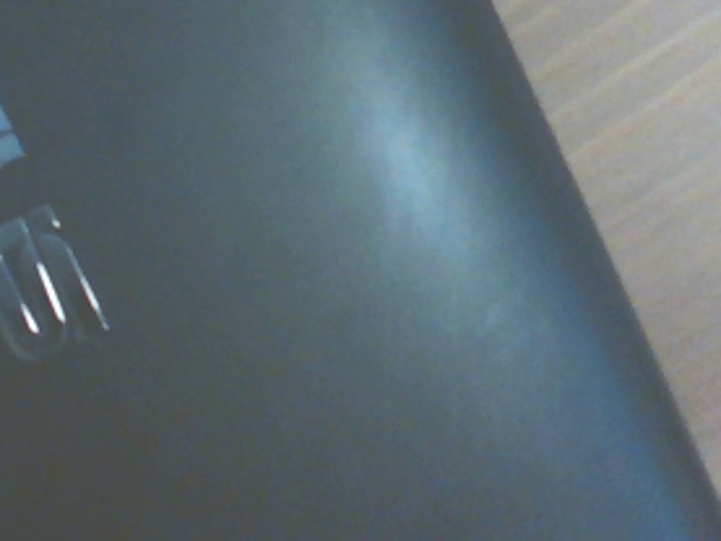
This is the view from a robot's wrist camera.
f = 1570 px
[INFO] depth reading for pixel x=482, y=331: 209 mm
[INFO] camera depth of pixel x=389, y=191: 206 mm
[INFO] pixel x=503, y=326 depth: 210 mm
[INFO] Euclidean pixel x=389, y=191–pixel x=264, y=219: 17 mm
